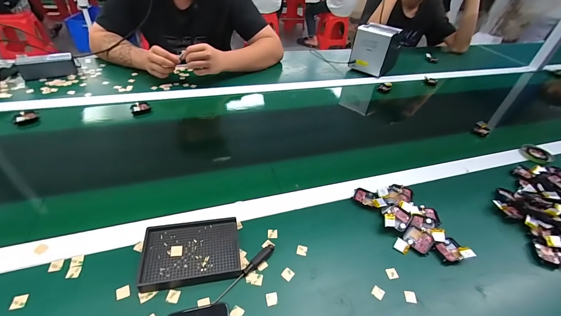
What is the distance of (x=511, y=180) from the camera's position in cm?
58.6

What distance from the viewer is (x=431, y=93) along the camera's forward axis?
4.774ft

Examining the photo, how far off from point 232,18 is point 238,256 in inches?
35.69

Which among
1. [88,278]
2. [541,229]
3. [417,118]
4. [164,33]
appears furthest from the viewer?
[417,118]

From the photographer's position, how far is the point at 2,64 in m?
0.81

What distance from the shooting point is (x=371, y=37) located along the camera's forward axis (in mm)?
911

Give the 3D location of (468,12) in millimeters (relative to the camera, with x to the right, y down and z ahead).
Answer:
(845, -654, 1193)

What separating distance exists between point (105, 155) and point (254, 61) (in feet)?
2.42

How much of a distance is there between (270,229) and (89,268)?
0.27 metres

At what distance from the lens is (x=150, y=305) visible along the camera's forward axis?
35.0 centimetres

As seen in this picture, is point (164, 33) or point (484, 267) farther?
point (164, 33)

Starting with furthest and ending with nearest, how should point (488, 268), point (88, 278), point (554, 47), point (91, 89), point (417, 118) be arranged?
1. point (417, 118)
2. point (554, 47)
3. point (91, 89)
4. point (488, 268)
5. point (88, 278)

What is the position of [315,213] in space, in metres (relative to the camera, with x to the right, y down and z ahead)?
(0.065, 0.101, 0.482)

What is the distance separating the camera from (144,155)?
3.883 ft

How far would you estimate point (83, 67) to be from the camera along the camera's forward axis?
0.83m

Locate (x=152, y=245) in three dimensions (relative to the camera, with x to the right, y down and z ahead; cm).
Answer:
(-18.9, 13.0, 39.2)

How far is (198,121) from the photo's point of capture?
48.67 inches

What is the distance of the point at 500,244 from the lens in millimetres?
513

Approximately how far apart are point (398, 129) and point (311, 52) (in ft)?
2.46

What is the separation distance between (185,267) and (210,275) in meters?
0.04

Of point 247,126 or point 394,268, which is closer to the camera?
point 394,268

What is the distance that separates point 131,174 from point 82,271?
2.871ft

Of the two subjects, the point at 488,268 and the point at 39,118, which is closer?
the point at 488,268
